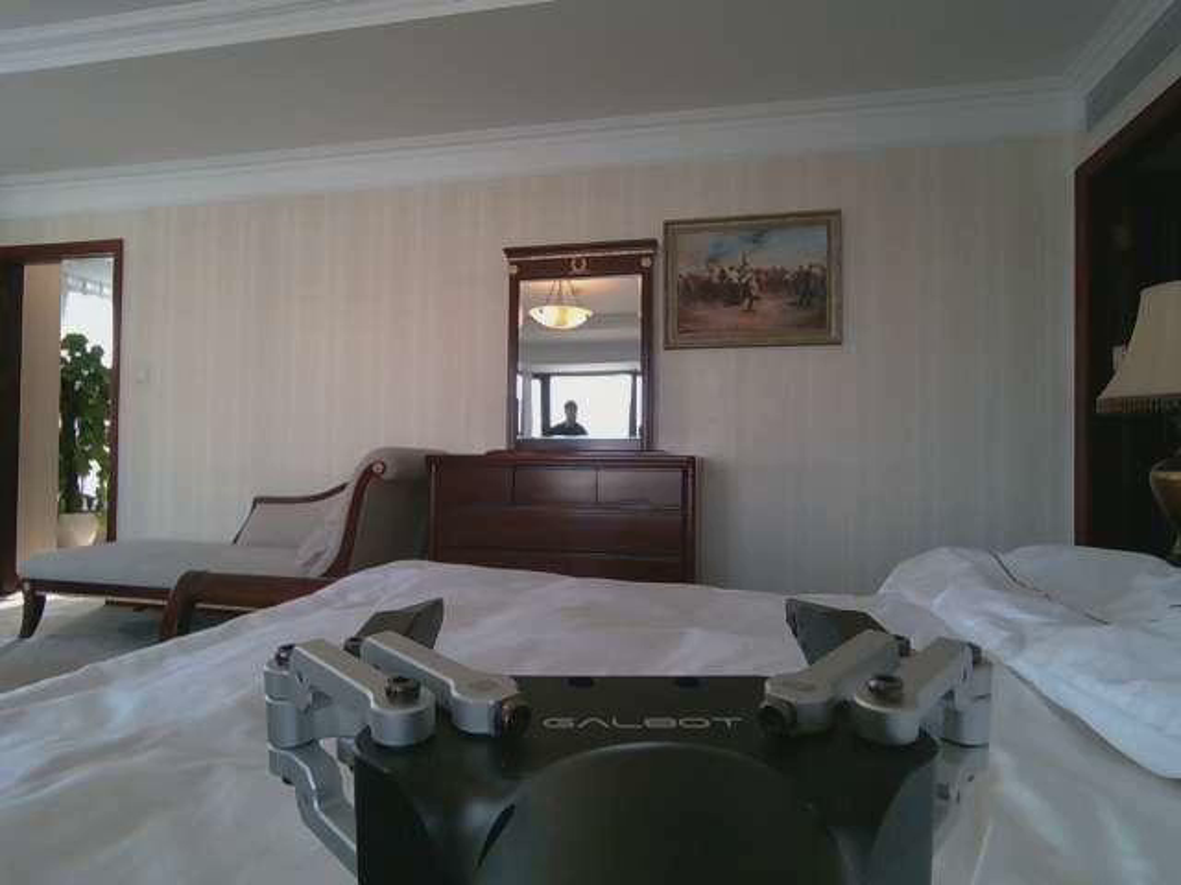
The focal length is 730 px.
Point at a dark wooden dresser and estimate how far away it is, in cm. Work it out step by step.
Pixel: (587, 515)
Endpoints: (430, 517), (694, 517)
Size in pixels = 694 - 430 = 264 px
True size ≈ 112.1 cm
Distance = focal length × true size / size in pixels = 730 × 112.1 / 264 = 310.0 cm
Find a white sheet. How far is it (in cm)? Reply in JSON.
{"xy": [133, 756], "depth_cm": 54.1}
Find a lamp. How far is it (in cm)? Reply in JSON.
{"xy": [1146, 386], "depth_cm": 178.0}
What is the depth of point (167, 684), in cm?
73.0
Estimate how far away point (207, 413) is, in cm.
390.9
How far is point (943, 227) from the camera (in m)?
3.12
